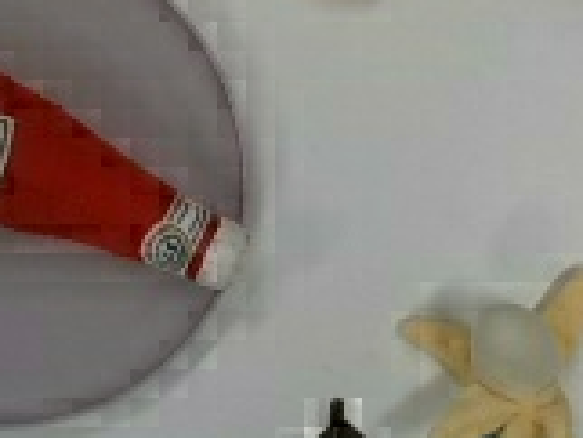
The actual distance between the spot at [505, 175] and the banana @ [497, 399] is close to 11.6 cm.
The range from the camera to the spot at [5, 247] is 56.6 cm.
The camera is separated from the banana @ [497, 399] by 56.1 cm.
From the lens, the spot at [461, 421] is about 56.2 cm away.
